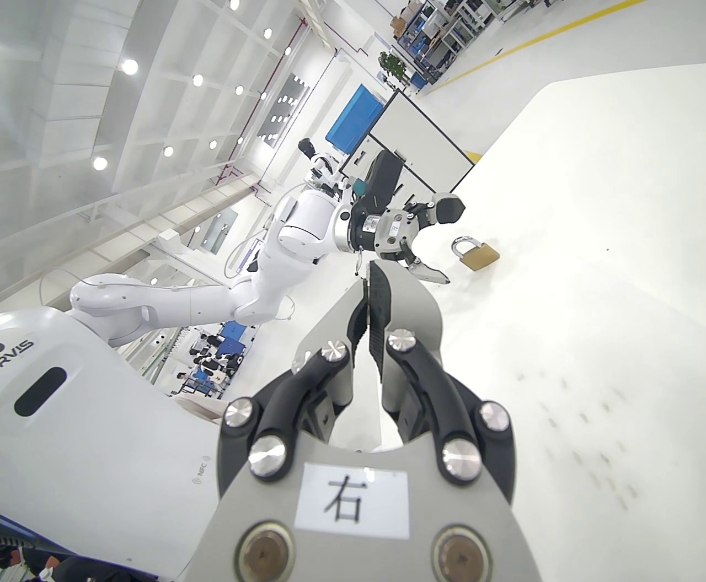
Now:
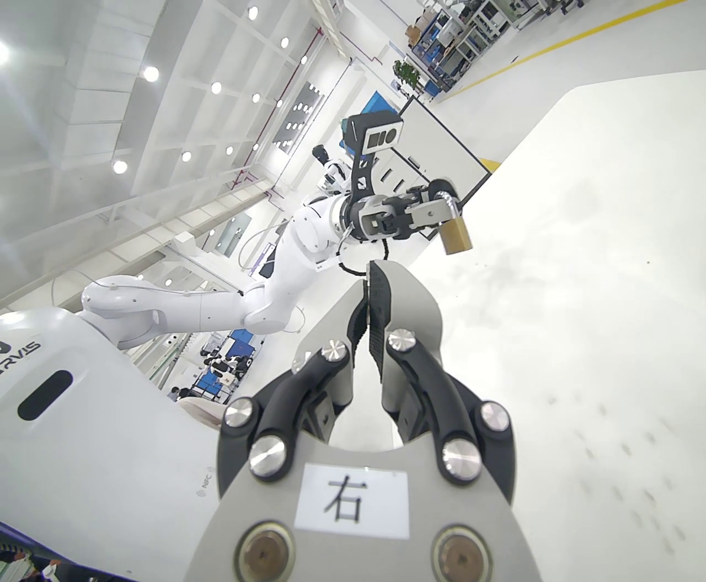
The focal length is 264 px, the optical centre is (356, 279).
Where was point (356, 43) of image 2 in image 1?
[340, 34]
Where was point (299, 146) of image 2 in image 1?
[285, 139]
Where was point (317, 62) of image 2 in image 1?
[302, 53]
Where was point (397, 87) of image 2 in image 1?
[383, 79]
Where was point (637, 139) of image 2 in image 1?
[603, 135]
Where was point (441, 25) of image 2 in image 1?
[426, 16]
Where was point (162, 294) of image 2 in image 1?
[152, 290]
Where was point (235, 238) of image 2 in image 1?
[221, 234]
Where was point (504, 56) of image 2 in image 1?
[490, 48]
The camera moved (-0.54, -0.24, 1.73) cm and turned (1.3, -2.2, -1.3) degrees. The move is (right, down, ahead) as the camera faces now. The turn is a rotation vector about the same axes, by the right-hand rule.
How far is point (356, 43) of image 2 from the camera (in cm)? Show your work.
Same point in image 1: (340, 34)
Lens distortion: too large to triangulate
Depth ~ 535.7 cm
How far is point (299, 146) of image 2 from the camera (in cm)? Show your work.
Same point in image 1: (285, 139)
Lens distortion: small
Corrected for the turn = (285, 139) rotated by (-1.3, 2.2, 1.3) degrees = (300, 146)
Shift in x = 300 - 299 = 1 px, too small to triangulate
Depth ~ 587.1 cm
